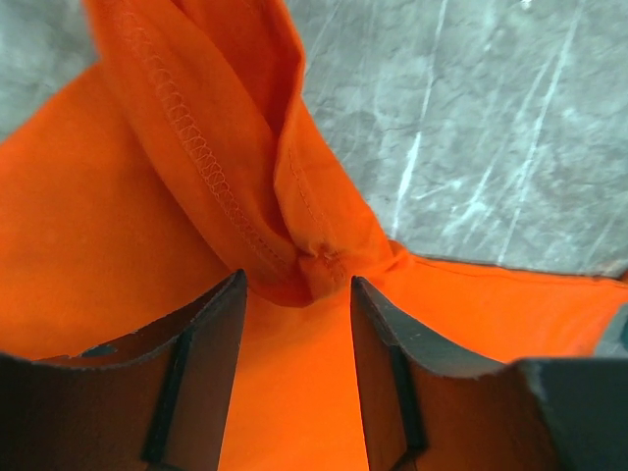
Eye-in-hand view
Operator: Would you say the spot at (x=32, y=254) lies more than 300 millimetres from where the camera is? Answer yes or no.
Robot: no
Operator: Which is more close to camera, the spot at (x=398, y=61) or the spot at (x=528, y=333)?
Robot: the spot at (x=398, y=61)
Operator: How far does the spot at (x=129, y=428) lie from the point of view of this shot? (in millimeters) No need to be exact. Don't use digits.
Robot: sixty millimetres
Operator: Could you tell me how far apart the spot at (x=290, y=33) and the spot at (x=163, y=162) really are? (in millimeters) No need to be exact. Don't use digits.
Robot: fifty-nine millimetres
